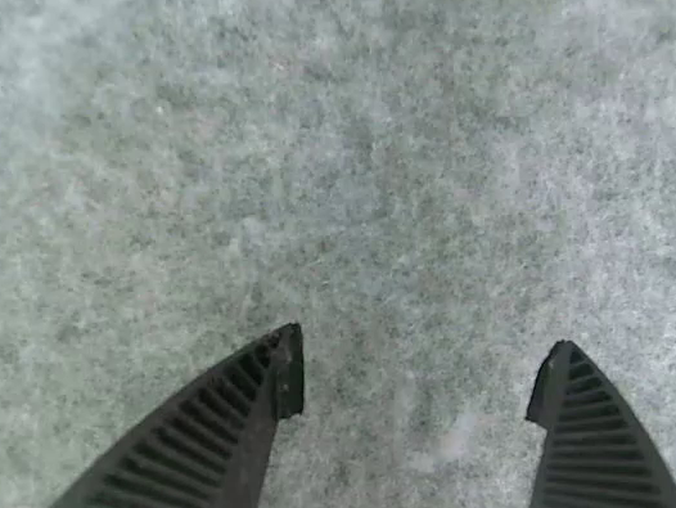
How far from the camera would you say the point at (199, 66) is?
125 millimetres
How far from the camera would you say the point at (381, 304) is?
134 millimetres
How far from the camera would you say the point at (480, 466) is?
141 millimetres
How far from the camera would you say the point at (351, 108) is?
132 millimetres
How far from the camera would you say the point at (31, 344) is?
119 millimetres
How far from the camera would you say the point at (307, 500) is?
131 millimetres
